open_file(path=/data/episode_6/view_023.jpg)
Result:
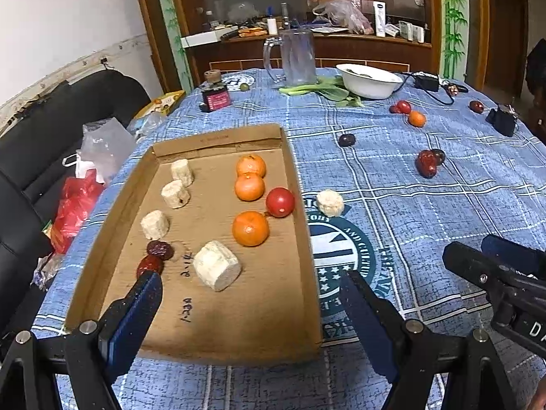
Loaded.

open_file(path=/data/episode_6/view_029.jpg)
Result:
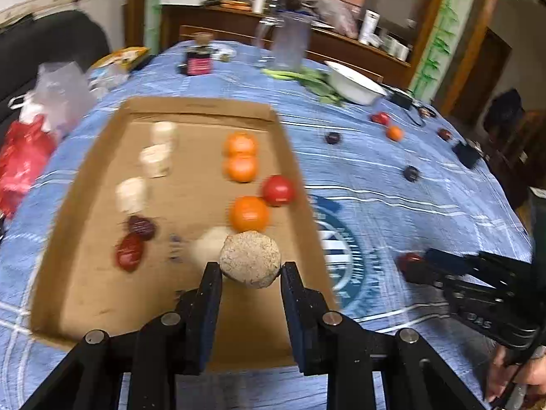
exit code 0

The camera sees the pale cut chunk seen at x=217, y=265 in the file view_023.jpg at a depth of 20 cm.
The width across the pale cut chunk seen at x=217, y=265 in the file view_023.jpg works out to 4 cm.
